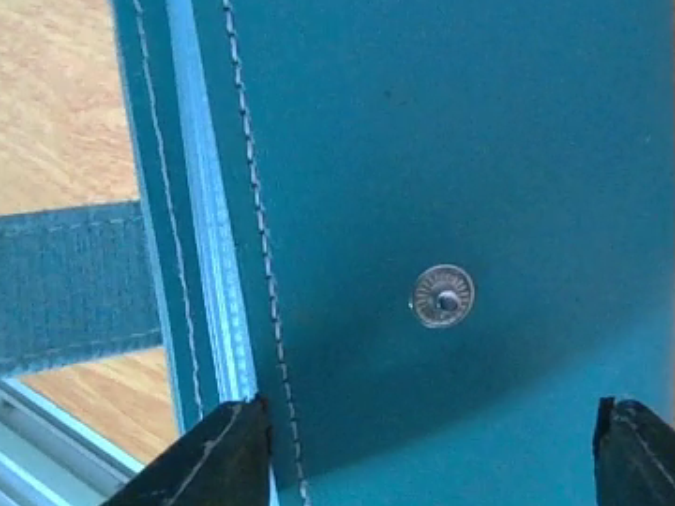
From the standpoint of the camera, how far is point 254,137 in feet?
0.300

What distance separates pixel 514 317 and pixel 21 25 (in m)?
0.161

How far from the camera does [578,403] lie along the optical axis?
0.113 metres

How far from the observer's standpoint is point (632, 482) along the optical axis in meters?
0.076

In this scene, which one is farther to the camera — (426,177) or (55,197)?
(55,197)

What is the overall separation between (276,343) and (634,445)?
0.150ft

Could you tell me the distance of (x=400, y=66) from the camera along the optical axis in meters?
0.096

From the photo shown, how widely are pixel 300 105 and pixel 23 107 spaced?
14.8 centimetres

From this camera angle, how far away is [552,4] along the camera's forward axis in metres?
0.099

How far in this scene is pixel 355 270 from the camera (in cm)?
10.0

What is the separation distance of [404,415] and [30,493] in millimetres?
220

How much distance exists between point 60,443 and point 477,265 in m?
0.222

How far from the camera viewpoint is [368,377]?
103 millimetres

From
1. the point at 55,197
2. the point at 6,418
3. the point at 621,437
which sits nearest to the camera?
the point at 621,437

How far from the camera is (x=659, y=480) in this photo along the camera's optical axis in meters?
0.069

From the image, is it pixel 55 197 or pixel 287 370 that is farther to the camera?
pixel 55 197

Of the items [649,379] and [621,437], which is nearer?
[621,437]

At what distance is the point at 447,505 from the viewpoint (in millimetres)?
110

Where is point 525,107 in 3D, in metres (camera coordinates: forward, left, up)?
(0.103, -0.027, 0.021)

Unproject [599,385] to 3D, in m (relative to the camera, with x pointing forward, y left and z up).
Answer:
(0.114, -0.041, -0.021)

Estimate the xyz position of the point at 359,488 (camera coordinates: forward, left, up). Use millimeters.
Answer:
(107, -3, -33)

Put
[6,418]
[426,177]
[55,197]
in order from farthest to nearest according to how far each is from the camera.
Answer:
[6,418] > [55,197] > [426,177]
